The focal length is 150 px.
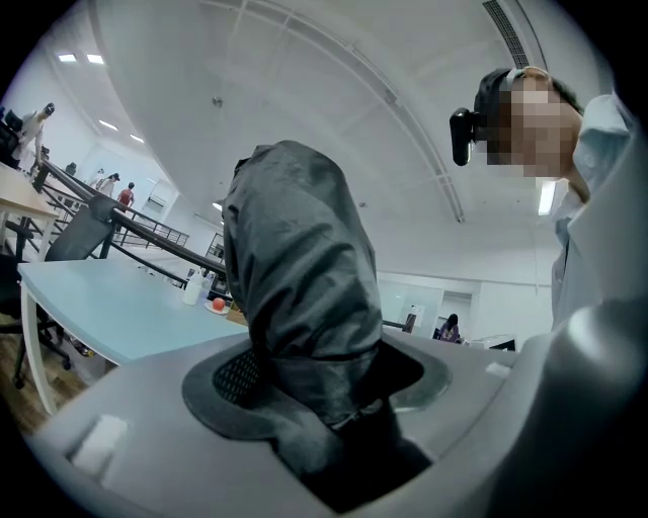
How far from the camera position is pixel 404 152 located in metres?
2.128

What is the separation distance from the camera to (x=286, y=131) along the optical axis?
98.51 inches

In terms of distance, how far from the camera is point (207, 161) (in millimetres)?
3439

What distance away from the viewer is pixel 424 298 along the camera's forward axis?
4558 millimetres

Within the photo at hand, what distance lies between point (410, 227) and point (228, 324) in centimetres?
440.7

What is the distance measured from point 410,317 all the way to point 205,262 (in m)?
3.747

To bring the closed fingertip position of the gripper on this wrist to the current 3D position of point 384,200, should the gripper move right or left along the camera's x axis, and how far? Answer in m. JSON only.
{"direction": "right", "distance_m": 1.608}

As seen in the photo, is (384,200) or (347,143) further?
(384,200)

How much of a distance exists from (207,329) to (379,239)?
4655 mm

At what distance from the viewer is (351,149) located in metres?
2.527

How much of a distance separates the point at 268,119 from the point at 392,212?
370.0 cm

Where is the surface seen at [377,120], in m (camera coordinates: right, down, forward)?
(0.875, -2.113, 1.810)

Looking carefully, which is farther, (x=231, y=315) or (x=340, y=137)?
(x=340, y=137)

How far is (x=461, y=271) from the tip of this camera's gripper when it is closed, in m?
3.681

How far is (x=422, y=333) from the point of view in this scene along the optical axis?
4.149 metres

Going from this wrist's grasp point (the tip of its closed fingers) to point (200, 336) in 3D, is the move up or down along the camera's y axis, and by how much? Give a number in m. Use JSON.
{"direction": "down", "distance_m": 0.281}

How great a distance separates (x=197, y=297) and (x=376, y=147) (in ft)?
10.529

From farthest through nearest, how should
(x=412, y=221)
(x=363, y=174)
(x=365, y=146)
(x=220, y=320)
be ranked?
(x=412, y=221) > (x=363, y=174) > (x=365, y=146) > (x=220, y=320)

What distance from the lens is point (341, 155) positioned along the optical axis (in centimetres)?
275.7

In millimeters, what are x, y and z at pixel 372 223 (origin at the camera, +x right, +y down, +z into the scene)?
(1728, -1144, 4904)

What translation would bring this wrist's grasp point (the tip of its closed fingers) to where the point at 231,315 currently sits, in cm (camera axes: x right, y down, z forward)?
(-55.6, 30.5, 71.7)

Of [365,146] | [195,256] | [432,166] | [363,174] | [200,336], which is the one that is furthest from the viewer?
[363,174]

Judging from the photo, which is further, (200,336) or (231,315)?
(231,315)

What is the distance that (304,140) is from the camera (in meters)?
2.646

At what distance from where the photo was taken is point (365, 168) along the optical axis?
287.2 cm

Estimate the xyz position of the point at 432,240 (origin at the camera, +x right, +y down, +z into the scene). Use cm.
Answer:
(269.4, -40.3, 316.9)

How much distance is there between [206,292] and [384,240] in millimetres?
4465
